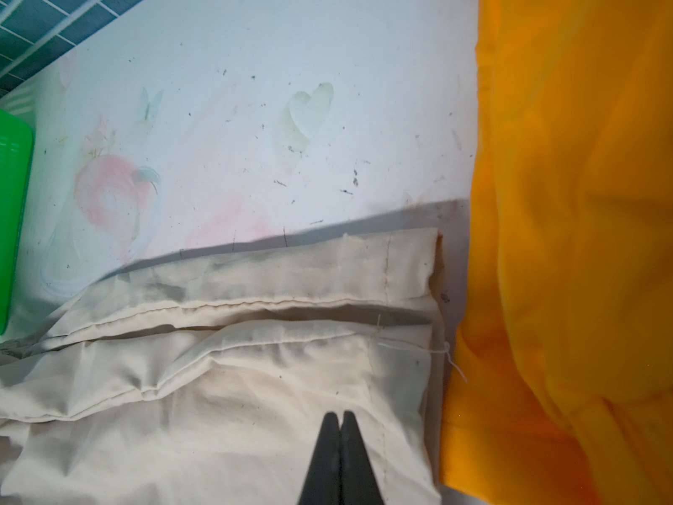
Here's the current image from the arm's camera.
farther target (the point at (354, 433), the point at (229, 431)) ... point at (229, 431)
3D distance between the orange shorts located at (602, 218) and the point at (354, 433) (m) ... 0.089
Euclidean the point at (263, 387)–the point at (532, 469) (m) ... 0.119
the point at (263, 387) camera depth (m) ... 0.150
